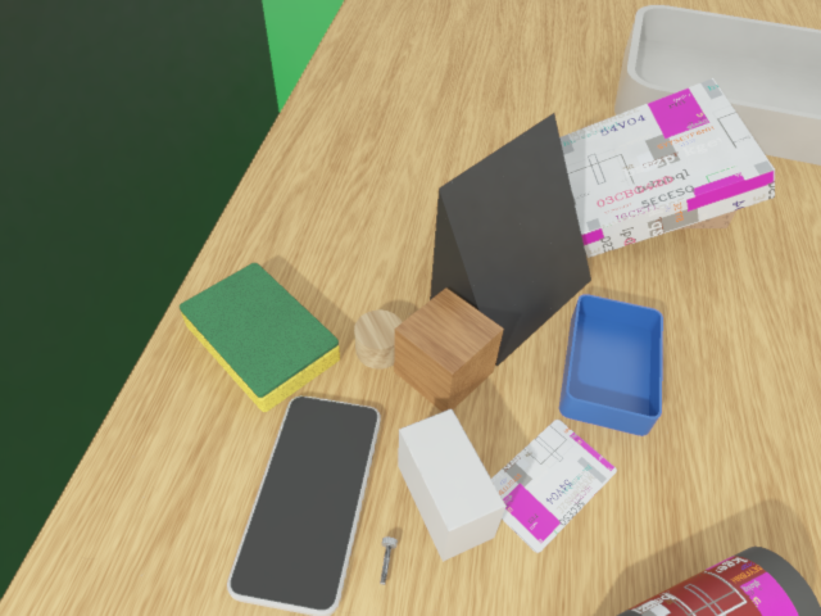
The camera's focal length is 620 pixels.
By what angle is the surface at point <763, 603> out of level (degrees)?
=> 2 degrees.
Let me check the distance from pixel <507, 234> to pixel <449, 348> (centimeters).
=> 10.2 cm.
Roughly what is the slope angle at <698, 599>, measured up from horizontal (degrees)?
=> 32 degrees.
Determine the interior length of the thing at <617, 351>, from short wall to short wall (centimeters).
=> 10.0 cm.
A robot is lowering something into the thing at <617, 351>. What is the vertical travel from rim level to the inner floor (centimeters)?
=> 2.3 cm.
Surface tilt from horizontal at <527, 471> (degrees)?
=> 0 degrees.
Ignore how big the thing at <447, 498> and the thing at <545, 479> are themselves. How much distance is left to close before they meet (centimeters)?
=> 0.4 cm.
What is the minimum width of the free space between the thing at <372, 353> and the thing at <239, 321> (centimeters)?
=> 1.3 cm.
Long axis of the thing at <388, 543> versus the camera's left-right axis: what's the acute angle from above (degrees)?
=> 82 degrees.
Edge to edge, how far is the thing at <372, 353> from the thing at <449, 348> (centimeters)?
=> 0.5 cm.
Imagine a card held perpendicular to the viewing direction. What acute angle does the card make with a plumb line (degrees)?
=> 50 degrees.
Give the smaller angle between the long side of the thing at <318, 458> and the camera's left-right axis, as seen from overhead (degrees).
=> 80 degrees.
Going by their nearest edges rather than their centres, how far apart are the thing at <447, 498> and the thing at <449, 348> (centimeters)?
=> 2.5 cm.
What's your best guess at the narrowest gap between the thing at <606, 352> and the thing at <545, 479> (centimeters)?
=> 0.6 cm.
